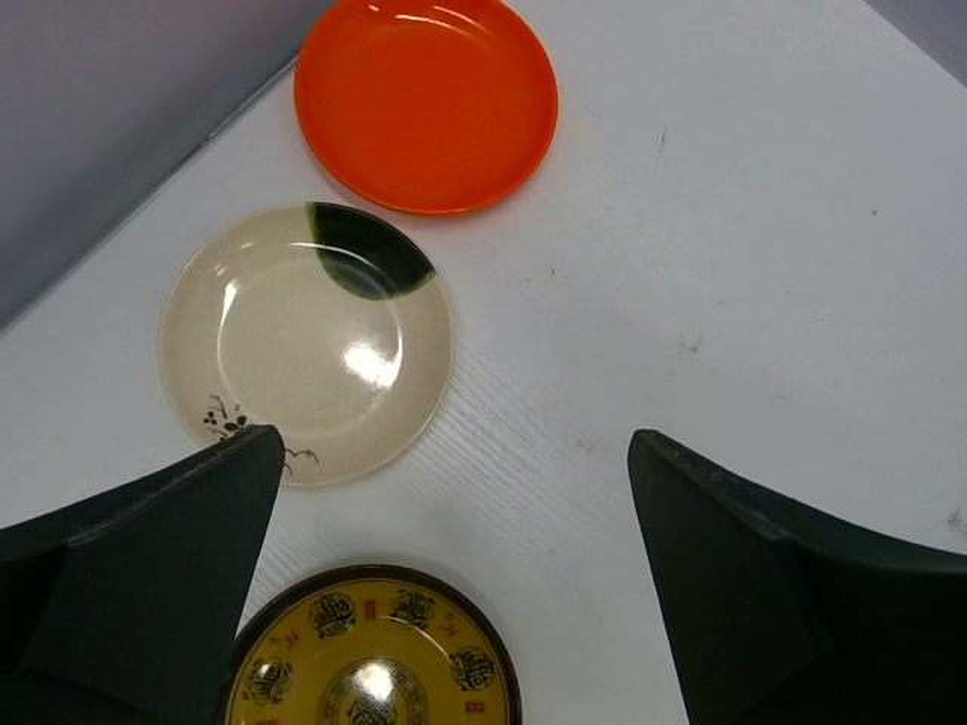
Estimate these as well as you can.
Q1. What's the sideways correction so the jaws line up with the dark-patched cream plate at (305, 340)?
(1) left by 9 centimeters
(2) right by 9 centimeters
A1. (1) left by 9 centimeters

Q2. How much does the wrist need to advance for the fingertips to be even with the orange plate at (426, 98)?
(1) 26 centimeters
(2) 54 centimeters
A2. (1) 26 centimeters

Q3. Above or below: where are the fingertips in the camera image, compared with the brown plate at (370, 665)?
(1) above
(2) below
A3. (1) above

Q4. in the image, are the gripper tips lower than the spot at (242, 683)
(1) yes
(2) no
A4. (2) no

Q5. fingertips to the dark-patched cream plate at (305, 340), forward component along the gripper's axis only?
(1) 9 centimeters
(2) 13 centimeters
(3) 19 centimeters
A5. (2) 13 centimeters

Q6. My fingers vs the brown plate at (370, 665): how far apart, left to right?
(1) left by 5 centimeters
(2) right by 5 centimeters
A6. (1) left by 5 centimeters

